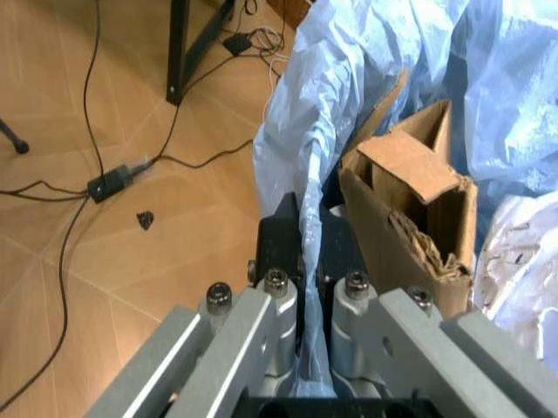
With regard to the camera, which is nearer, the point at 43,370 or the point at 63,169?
the point at 43,370

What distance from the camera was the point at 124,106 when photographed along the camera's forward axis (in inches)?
43.50

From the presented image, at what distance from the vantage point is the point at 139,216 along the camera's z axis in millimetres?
918

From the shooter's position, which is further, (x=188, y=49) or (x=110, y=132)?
(x=188, y=49)

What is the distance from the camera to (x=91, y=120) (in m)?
1.021

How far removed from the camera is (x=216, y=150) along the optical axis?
1168 millimetres

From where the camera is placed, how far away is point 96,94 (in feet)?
3.562

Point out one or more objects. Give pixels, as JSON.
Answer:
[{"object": "brown paper bag", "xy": [410, 217]}]

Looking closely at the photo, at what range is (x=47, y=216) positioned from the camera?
821 millimetres

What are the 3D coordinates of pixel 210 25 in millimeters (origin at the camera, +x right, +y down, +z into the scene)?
(-339, -709, 1429)

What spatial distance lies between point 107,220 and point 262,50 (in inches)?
44.72

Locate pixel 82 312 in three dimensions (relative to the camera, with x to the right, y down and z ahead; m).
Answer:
(-0.519, 0.203, 0.744)

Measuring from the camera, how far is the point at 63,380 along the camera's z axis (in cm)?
66.8

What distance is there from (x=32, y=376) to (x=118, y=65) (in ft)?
3.070

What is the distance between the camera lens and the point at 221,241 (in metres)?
0.983

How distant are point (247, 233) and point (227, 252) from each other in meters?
0.098

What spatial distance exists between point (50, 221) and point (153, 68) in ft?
2.222

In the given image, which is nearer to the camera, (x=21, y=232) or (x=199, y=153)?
(x=21, y=232)
